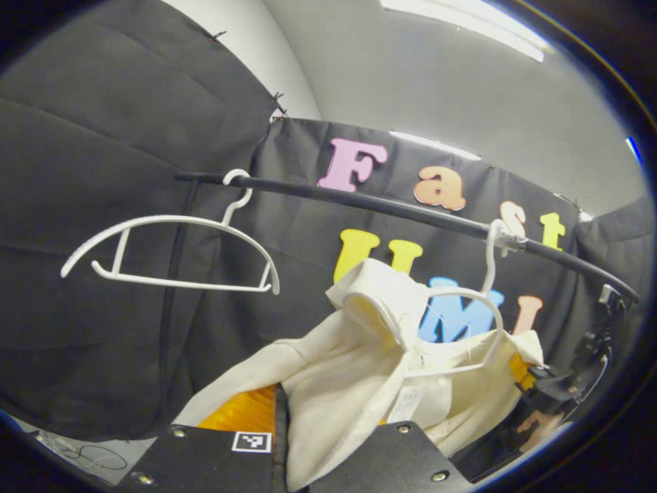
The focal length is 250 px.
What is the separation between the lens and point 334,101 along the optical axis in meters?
2.336

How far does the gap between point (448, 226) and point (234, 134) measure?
3.478 ft

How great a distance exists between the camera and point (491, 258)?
0.219 meters

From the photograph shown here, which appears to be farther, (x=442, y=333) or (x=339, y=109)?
(x=339, y=109)

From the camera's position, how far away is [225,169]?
0.958m

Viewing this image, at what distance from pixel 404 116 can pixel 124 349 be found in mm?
3038

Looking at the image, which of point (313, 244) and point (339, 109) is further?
point (339, 109)

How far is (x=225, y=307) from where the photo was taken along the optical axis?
910 mm

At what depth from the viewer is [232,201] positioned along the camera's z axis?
1.043m

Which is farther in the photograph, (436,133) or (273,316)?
(436,133)

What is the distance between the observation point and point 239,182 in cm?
33.0

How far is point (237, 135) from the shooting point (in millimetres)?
982

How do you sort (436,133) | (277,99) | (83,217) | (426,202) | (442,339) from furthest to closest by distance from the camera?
1. (436,133)
2. (277,99)
3. (426,202)
4. (442,339)
5. (83,217)

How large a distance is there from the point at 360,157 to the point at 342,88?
175.5 centimetres

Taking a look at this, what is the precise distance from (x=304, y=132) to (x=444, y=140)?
192.4 centimetres

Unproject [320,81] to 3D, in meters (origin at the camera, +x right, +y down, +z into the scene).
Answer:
(0.011, -2.019, 2.060)

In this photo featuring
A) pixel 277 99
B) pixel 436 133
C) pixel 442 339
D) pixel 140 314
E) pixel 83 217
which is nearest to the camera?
pixel 83 217

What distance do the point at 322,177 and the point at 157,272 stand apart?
2.743 feet

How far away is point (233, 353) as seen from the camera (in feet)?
2.803

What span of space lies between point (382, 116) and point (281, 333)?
2.612 metres

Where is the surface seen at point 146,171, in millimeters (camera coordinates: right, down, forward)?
(-579, -288, 596)

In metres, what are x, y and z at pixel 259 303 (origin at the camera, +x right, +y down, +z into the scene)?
(-0.266, 0.256, 0.908)

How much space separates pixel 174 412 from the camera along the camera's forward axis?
0.720m
